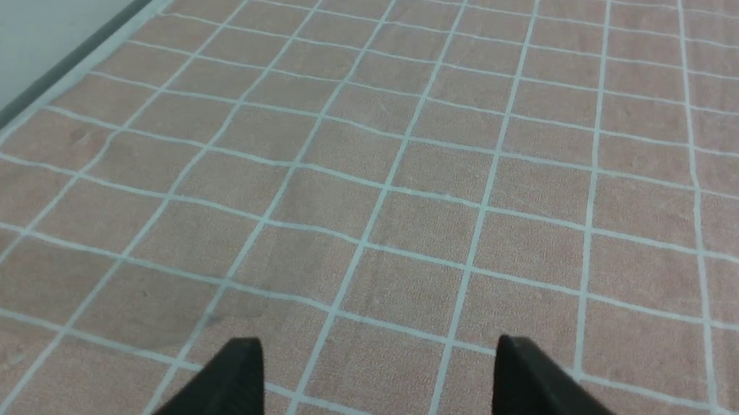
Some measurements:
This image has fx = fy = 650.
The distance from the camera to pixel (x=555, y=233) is 11.6 inches.
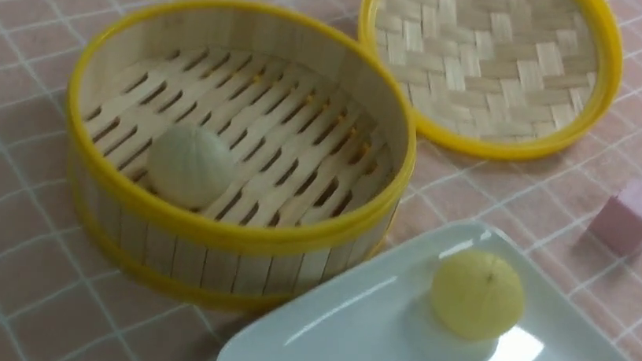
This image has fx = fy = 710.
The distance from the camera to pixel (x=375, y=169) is 18.7 inches.
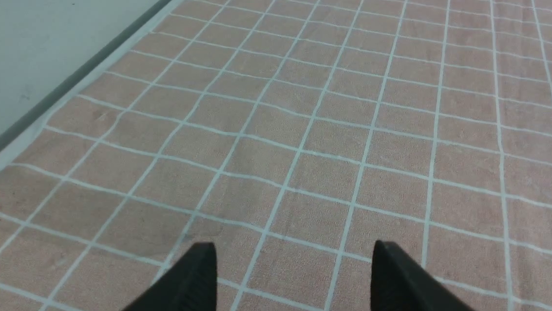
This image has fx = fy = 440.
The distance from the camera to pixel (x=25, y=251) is 10.2 inches.
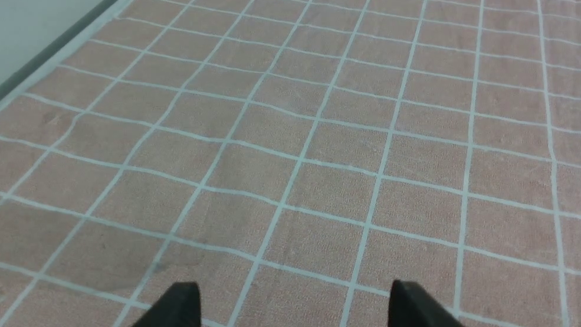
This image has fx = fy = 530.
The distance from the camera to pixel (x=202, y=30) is 16.6 inches.
